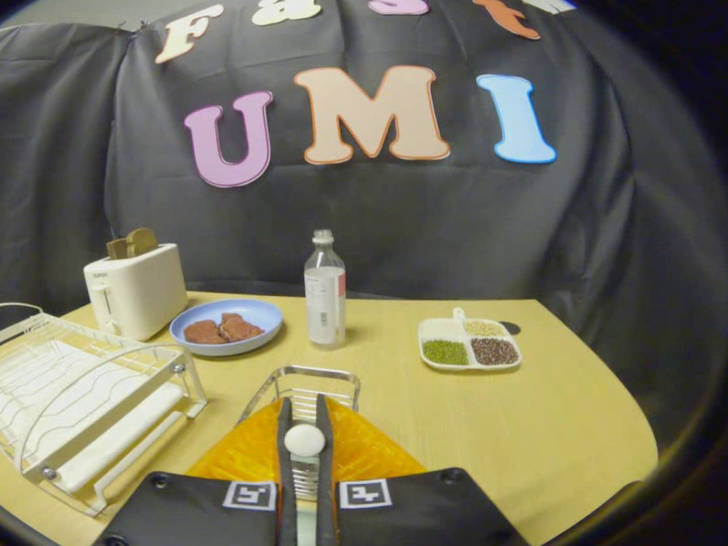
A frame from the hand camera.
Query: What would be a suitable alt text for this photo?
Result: A robot gripper reaches over a table set with kitchen items in front of a black curtain decorated with colorful letters.
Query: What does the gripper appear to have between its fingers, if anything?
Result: A small, round white object appears to be between its fingers.
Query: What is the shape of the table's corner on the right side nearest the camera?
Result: It is rounded.
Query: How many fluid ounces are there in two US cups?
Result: There are 16 US fluid ounces in two US cups.
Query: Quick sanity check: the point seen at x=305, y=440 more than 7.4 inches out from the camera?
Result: No
